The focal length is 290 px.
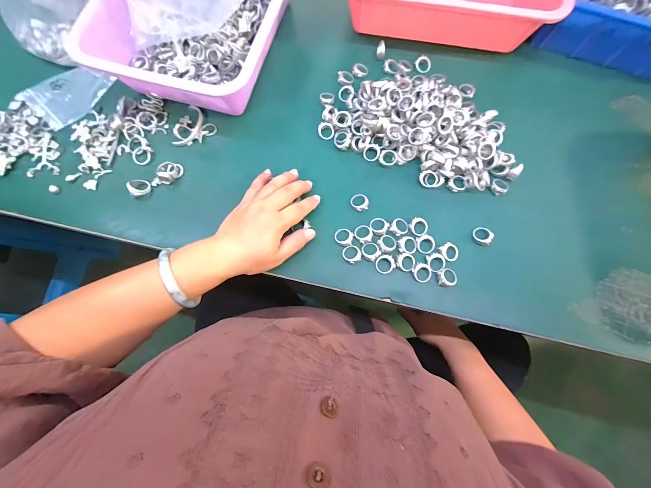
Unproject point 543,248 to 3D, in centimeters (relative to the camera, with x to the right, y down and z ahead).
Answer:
(26.9, 0.5, 35.6)

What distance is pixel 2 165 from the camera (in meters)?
0.371

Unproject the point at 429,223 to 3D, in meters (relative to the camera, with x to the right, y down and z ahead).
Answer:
(0.132, -0.026, 0.366)

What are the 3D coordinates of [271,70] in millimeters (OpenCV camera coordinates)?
(-81, -260, 431)

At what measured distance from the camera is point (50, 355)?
22.9 cm

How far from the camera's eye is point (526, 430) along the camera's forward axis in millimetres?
338

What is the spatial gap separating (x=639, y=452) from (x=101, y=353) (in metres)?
1.768

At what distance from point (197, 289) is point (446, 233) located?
0.981 ft

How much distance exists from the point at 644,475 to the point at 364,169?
1.700 metres

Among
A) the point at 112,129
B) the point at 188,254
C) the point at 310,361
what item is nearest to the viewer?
the point at 310,361

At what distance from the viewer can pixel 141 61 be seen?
15.91 inches

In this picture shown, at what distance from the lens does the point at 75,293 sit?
0.268 metres

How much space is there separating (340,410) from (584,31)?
580 mm

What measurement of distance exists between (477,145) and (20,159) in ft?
1.938

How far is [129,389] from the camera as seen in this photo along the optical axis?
19.0cm

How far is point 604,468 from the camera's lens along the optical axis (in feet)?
3.827

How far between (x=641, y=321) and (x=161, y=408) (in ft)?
1.634

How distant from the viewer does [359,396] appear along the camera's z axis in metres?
0.197

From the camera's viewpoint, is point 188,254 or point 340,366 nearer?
point 340,366

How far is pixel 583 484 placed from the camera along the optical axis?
275 millimetres

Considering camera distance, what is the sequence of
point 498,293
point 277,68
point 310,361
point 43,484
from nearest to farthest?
point 43,484, point 310,361, point 498,293, point 277,68

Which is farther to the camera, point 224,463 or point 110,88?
point 110,88

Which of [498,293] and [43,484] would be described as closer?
[43,484]
